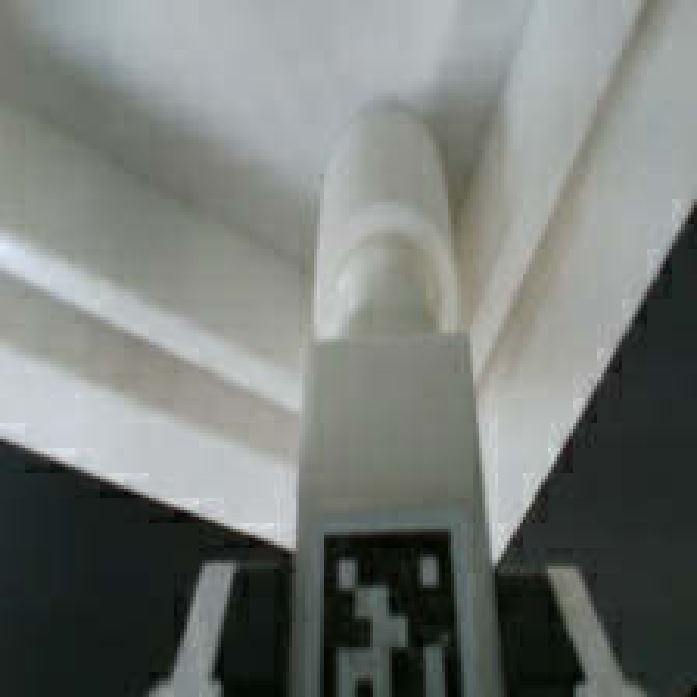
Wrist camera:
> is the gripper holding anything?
yes, it has a white block-shaped piece with a black and white square-patterned marker between its fingers.
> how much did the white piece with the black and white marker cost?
can't tell from the photo
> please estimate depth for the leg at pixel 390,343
8.0 centimetres
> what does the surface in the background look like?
plain and dark, almost black
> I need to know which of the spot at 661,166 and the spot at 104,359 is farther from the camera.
The spot at 104,359
